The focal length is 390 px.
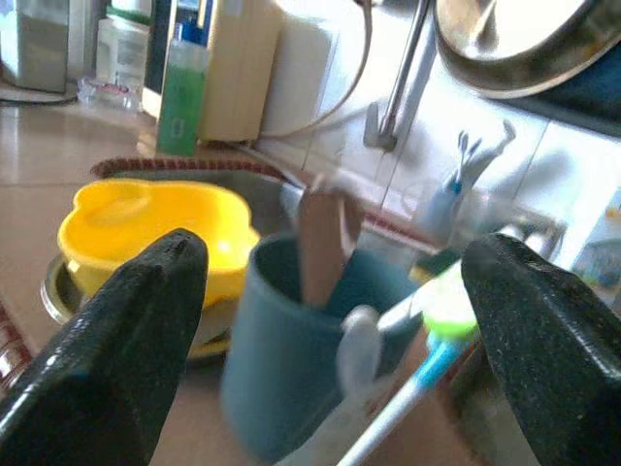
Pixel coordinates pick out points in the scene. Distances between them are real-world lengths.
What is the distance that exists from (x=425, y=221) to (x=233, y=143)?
0.419 m

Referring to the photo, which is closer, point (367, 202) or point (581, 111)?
point (581, 111)

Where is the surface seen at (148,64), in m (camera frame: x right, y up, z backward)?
(-0.326, 0.325, -0.788)

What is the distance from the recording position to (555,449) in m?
0.066

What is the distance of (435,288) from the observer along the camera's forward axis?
0.483 feet

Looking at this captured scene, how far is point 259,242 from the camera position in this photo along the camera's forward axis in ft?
0.607

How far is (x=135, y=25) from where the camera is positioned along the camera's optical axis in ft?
2.713

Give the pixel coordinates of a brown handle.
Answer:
(325,243)

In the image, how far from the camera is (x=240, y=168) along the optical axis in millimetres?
703

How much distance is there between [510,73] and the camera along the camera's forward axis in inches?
19.26

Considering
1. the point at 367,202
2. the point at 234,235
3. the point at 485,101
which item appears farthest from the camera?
the point at 367,202

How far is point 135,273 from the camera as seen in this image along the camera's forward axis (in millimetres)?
71

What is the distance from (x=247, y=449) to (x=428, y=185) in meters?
0.477

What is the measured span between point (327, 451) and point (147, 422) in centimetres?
12.0

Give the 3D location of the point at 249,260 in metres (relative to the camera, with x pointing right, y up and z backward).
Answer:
(-0.026, -0.015, -0.170)

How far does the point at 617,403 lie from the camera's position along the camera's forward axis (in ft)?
0.179

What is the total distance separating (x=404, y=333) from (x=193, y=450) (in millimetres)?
119

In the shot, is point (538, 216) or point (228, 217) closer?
point (228, 217)
